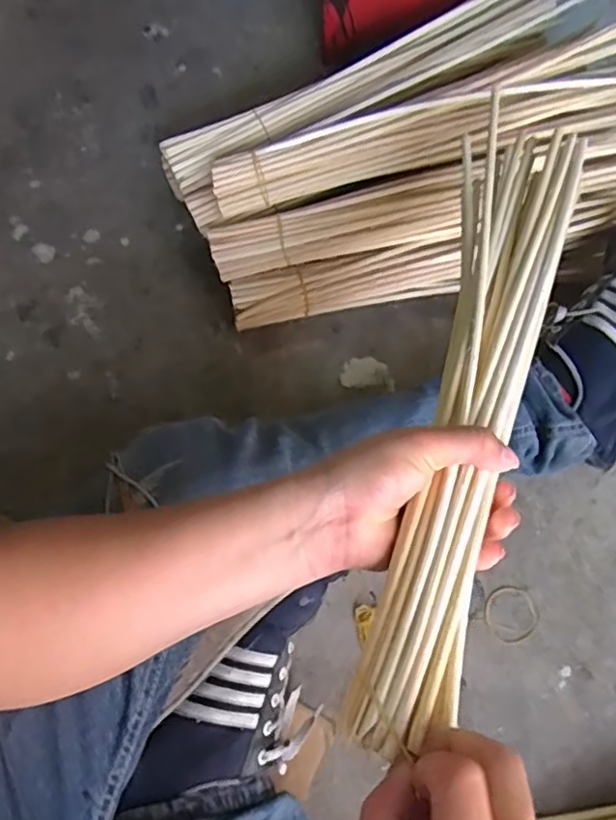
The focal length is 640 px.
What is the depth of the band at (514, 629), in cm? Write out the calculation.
Edges: (511, 585), (511, 645)
True size ≈ 5.5 cm
Size in the image = 645 - 585 = 60 px
Distance from the camera = focal length · true size / size in the image = 640 · 5.5 / 60 = 58.7 cm
